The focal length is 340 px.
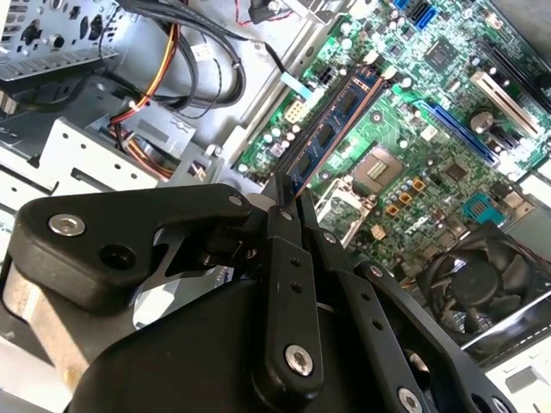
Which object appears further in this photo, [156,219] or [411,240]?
[411,240]

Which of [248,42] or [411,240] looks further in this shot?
[411,240]

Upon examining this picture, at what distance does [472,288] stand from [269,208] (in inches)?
9.93

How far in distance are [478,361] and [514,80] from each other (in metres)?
0.243

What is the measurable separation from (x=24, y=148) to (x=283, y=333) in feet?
0.675

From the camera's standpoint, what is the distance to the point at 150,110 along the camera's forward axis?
0.911 feet

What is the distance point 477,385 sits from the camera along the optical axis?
80 millimetres

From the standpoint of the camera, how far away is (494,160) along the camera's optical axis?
1.092 ft

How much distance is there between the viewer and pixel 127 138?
290mm

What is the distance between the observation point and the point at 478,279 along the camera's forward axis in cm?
29.4

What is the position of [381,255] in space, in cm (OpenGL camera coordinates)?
(12.7, -5.9, -40.2)

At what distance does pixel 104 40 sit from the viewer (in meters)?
0.283

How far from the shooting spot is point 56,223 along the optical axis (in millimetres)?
70

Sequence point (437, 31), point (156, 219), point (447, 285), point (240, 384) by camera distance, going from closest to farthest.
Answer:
point (240, 384) → point (156, 219) → point (437, 31) → point (447, 285)

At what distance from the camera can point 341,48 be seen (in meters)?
0.290

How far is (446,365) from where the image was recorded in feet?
0.277

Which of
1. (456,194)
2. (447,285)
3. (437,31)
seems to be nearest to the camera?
(437,31)

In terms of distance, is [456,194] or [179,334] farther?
[456,194]

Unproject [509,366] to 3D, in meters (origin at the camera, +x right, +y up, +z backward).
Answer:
(0.178, -0.122, -0.256)

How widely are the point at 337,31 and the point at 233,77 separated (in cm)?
10.0

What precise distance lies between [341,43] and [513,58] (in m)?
0.152

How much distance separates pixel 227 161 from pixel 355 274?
0.856 ft

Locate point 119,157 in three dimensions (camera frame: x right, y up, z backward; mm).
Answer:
(-87, 28, -190)
